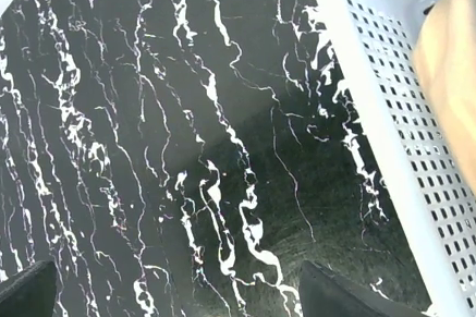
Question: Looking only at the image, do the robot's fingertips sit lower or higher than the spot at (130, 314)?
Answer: higher

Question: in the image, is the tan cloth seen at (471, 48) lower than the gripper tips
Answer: no

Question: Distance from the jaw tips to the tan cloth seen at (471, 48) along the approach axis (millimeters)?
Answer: 156

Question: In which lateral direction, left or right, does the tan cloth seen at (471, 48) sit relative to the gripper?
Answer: right

